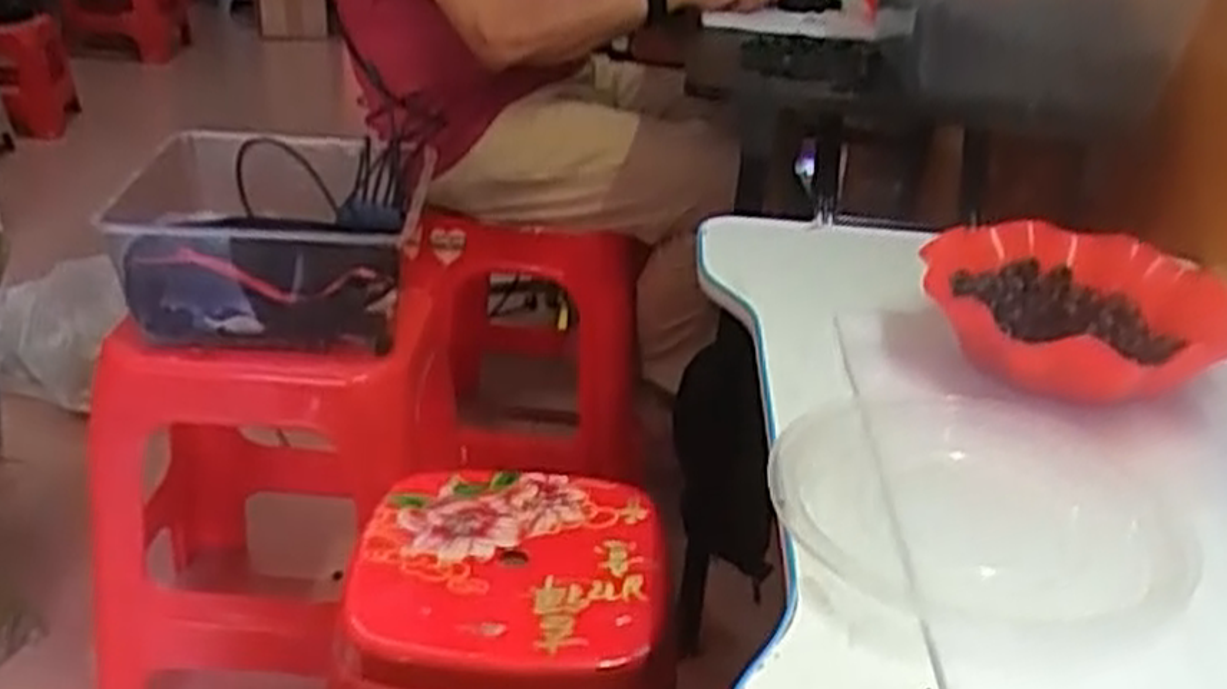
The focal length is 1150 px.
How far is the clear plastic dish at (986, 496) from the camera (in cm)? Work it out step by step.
Edge pixels: (773, 499), (1183, 523)
Real size ≈ 23.8 cm
Size in the image = √((1183 - 773)² + (523 - 499)²) = 411 px
Distance from the camera = focal length × real size / size in the image = 1150 × 23.8 / 411 = 66.6 cm
